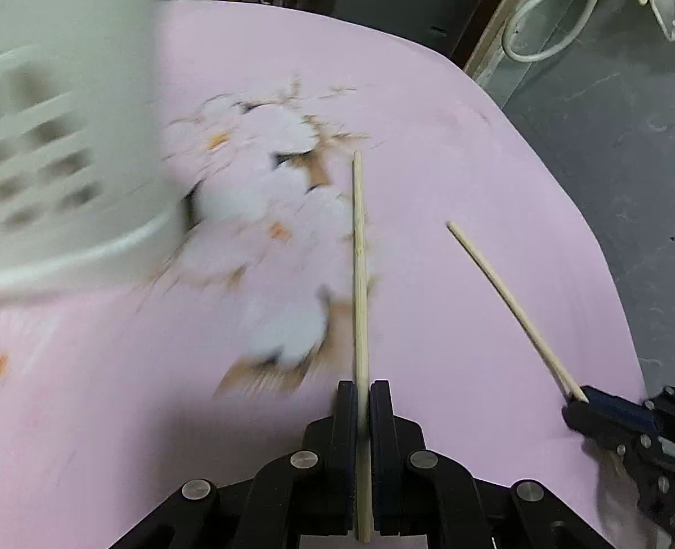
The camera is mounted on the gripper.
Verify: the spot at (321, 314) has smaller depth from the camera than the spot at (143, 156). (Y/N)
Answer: N
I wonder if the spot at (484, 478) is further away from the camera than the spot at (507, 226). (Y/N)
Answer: N
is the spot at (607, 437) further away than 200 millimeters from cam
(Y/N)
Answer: N
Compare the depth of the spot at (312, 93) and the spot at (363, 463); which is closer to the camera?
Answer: the spot at (363, 463)
